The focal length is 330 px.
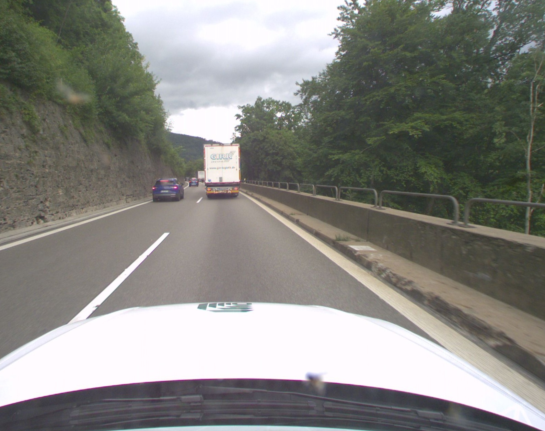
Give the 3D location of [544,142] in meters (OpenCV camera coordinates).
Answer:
(19.69, -5.52, 27.50)

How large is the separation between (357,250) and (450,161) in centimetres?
2728

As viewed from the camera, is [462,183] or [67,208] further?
[462,183]

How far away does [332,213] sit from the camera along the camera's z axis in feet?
32.6

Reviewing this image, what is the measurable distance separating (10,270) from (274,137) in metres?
50.3

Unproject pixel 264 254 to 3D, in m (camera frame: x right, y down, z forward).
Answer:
(-0.19, 0.75, 6.74)

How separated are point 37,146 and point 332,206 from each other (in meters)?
10.5

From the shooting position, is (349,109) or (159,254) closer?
(159,254)

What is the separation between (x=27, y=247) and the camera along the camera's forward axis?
7.02m

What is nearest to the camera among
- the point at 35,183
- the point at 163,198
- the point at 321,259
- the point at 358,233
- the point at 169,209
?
the point at 321,259

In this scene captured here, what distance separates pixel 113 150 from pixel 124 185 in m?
2.31

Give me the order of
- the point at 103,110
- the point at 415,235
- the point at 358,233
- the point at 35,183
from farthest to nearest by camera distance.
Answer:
1. the point at 103,110
2. the point at 35,183
3. the point at 358,233
4. the point at 415,235

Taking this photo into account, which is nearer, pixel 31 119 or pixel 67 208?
pixel 31 119

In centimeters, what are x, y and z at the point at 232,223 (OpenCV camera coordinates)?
(-138, 23, 1120)

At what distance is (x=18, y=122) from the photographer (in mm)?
10008

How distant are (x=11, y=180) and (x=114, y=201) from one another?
8.79 meters

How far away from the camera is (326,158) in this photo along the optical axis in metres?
28.6

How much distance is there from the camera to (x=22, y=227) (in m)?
9.16

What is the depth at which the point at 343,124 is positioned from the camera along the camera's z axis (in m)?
31.9

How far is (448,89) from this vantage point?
82.9 feet

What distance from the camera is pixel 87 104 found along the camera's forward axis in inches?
597

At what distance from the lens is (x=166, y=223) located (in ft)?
36.1

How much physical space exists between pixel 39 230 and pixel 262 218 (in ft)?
24.0
